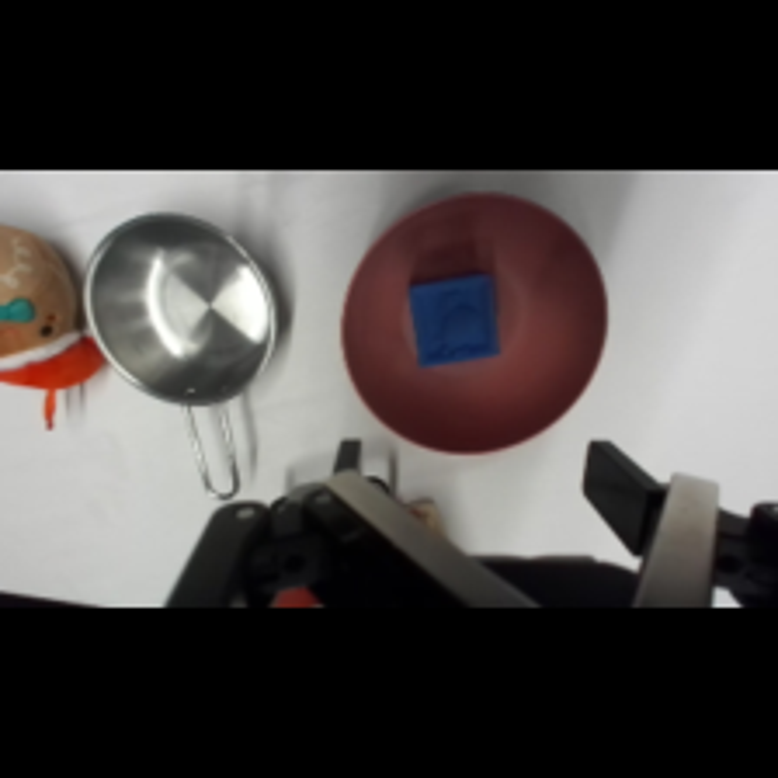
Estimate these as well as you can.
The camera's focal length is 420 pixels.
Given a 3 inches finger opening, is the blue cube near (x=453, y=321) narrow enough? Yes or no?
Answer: Yes
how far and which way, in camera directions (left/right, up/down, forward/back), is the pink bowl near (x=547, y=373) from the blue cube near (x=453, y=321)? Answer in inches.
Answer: 2.9 to the right, 1.4 down, 0.7 forward
